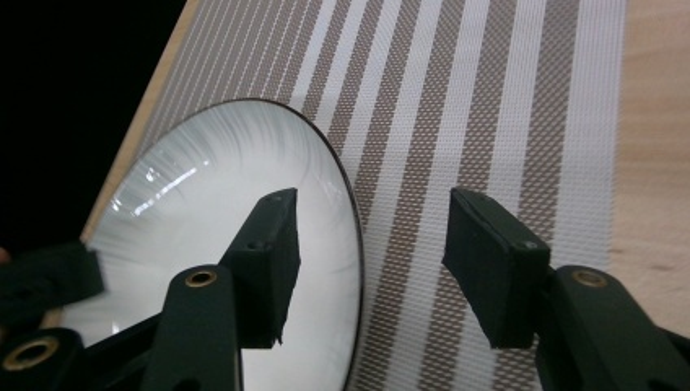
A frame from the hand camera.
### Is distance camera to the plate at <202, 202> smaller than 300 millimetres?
Yes

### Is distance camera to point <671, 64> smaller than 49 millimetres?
No

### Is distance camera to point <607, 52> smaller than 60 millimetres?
No

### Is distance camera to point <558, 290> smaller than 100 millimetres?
Yes

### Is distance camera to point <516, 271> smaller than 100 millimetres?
Yes

